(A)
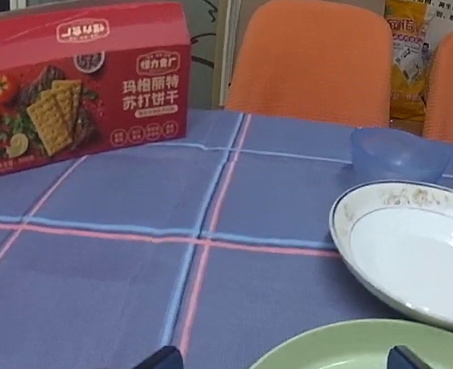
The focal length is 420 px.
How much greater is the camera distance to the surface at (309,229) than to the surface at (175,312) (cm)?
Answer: 8.2cm
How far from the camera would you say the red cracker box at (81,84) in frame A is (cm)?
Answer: 39.8cm
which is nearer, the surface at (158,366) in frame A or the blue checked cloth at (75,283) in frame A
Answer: The surface at (158,366) in frame A
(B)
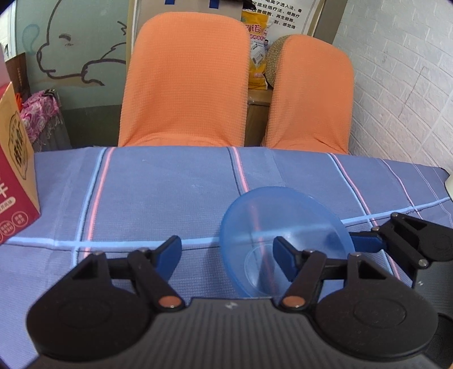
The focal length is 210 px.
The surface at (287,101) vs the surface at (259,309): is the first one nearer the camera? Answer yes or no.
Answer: No
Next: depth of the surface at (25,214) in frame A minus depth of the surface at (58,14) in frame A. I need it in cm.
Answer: -5.1cm
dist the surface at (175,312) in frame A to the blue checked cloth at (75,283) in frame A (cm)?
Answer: 7.6cm
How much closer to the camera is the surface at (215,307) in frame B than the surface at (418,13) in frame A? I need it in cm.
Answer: 114.3cm
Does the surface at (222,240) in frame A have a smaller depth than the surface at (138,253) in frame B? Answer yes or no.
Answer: No
